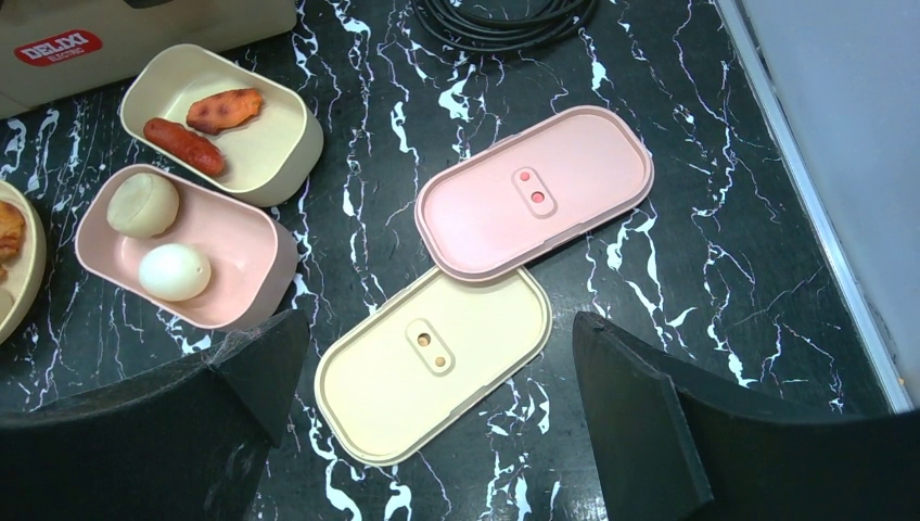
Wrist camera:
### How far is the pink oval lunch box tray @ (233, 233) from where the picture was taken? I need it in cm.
41.3 cm

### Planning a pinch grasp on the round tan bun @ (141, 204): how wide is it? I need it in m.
0.055 m

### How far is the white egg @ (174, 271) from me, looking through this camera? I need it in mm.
367 mm

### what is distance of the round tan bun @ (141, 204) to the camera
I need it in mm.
388 mm

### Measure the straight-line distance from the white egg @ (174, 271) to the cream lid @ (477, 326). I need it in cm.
24.2 cm

